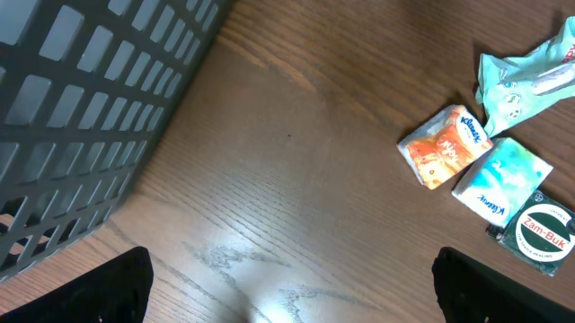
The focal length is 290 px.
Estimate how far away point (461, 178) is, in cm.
30.6
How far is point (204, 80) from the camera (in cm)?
32.3
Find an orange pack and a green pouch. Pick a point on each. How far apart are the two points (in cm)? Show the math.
Orange pack: at (447, 143), depth ≈ 27.4 cm
Green pouch: at (526, 82), depth ≈ 26.3 cm
Difference in the image plane ≈ 8.6 cm
Depth difference = 27.4 - 26.3 = 1.1 cm
Straight-line distance = sqrt(difference in the image plane^2 + depth difference^2) = sqrt(8.6^2 + 1.1^2) = 8.7 cm
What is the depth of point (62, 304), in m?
0.06
